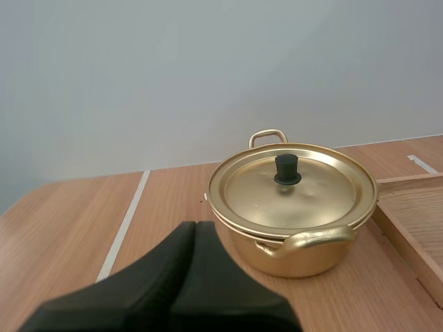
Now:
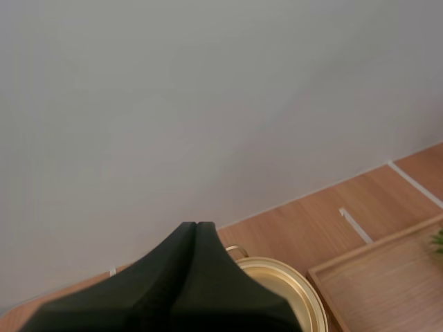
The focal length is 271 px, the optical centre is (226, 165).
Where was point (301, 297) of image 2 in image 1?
[346, 174]
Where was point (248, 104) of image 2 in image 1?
out of view
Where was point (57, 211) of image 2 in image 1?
[117, 65]
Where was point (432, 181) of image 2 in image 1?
out of view
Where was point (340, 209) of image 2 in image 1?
[409, 156]
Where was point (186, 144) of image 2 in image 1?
[247, 16]
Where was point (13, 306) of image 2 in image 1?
[55, 181]
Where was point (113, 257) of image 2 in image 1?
[151, 153]
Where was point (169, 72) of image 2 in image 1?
out of view
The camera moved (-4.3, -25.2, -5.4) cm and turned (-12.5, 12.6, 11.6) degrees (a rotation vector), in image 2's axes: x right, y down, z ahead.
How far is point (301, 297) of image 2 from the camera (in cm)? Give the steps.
Same point in image 1: (346, 174)
Lens distortion: small
With the camera's turn undone = (346, 174) rotated by (12.5, -12.6, -11.6) degrees = (276, 98)
Shift in y = 98 - 297 = -199 px
Pixels from centre = 98 - 165 = -67 px
Depth = (focal length * move down - pixels from centre * move ahead) / shift = (271 * (-25.2) - (-67) * (-5.4)) / (-199) = (-6829.2 - 361.8) / (-199) = -7191 / (-199) = 36.1 cm
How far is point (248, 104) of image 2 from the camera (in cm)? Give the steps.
Same point in image 1: out of view, so can't triangulate
Depth by eye: about 35.8 cm
